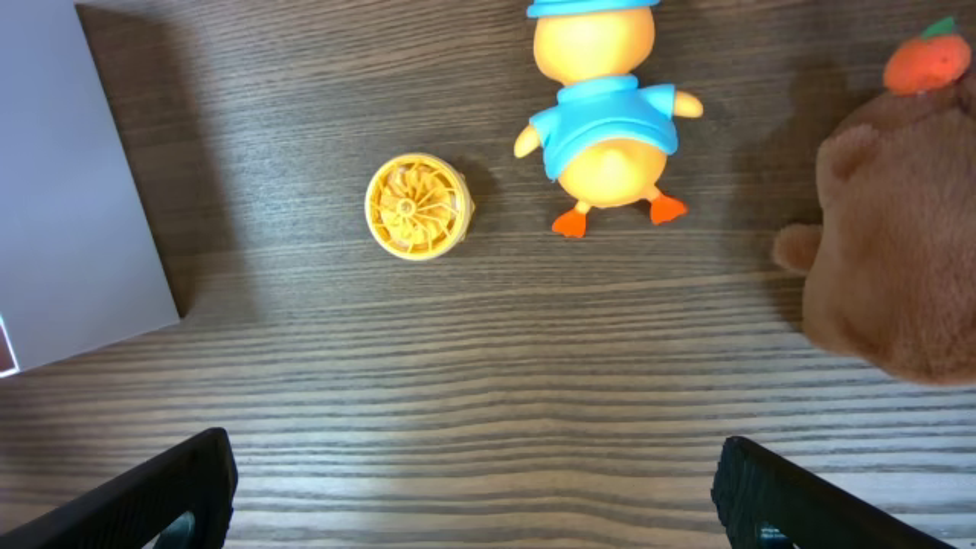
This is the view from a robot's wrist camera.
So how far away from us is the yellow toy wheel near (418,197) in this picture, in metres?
The camera is 0.237 metres from the yellow toy wheel near (418,197).
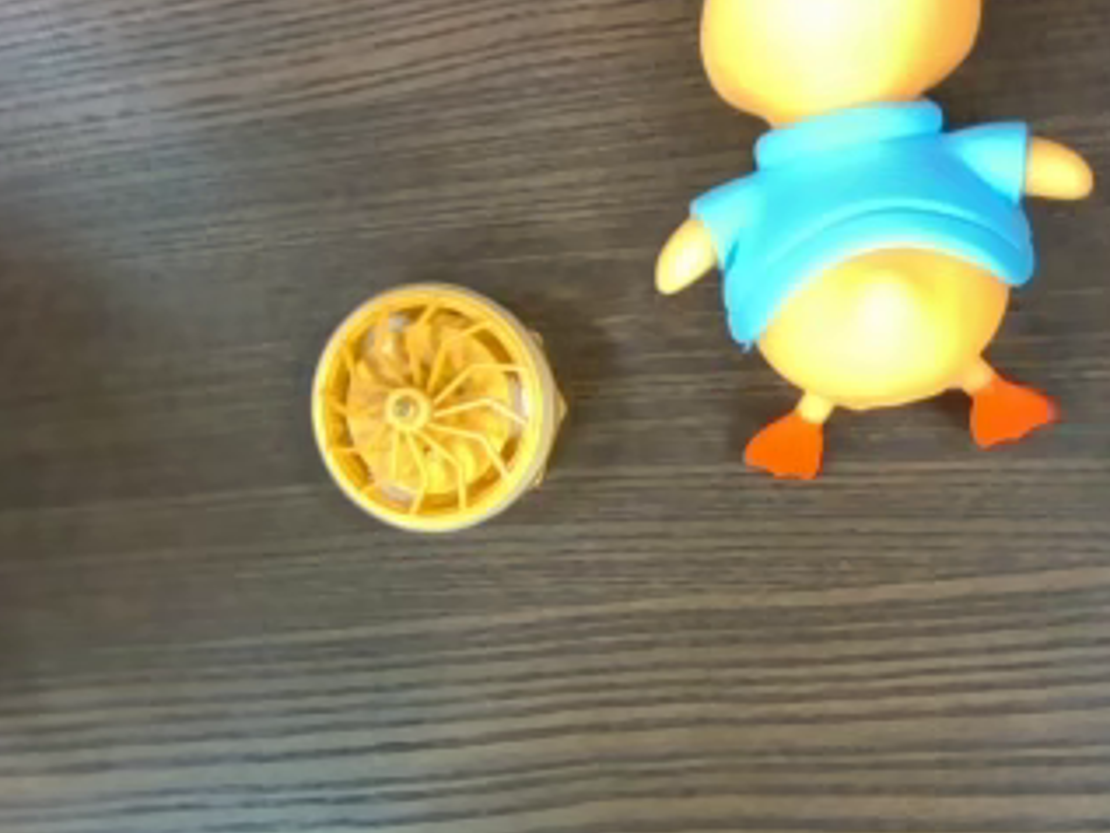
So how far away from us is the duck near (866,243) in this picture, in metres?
The camera is 0.193 metres from the duck near (866,243).
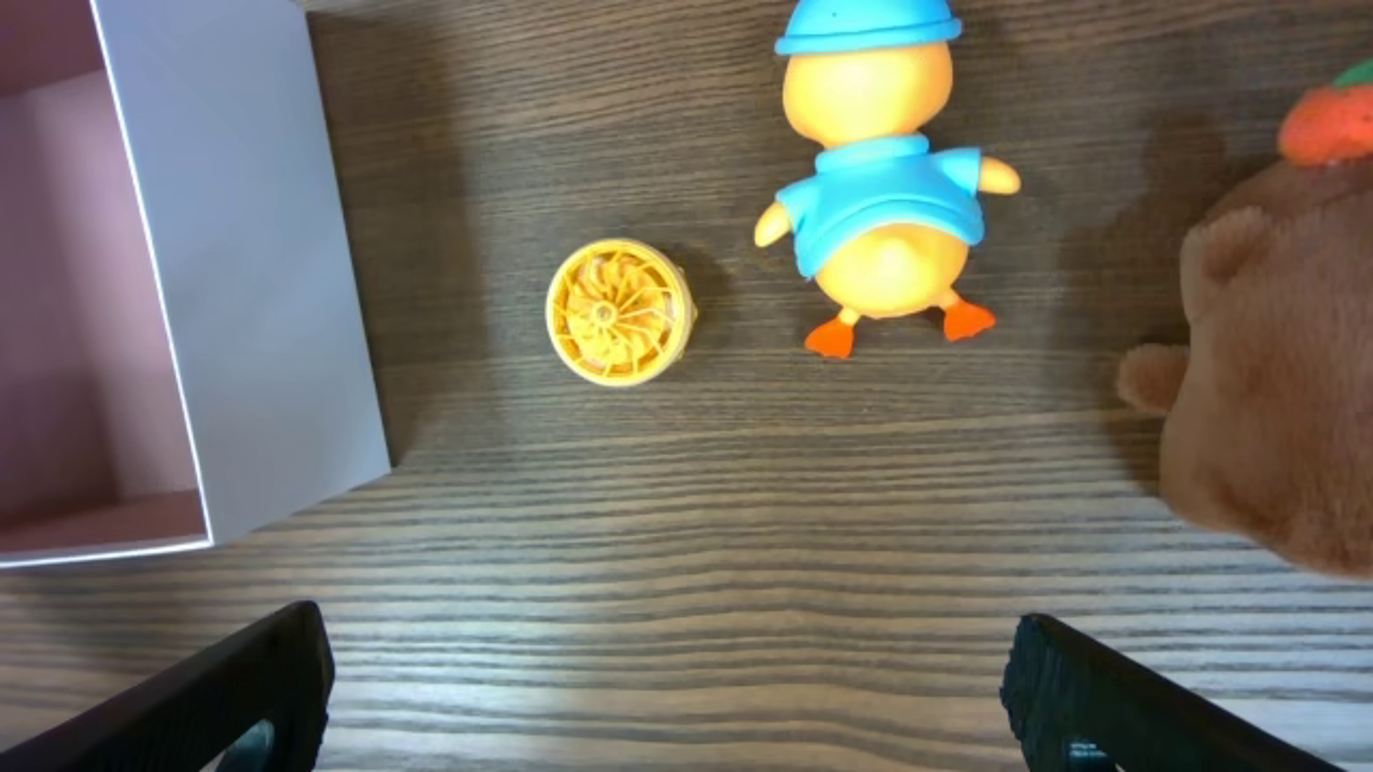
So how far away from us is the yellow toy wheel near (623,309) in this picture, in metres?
The camera is 0.241 metres from the yellow toy wheel near (623,309).
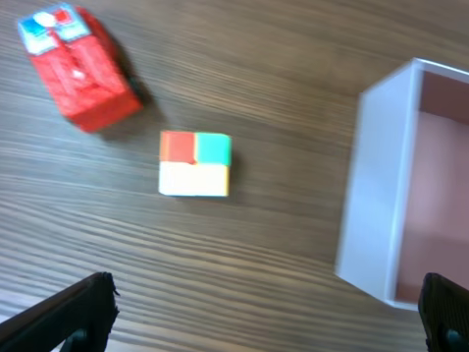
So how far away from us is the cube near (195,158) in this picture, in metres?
The camera is 0.248 metres from the cube near (195,158).
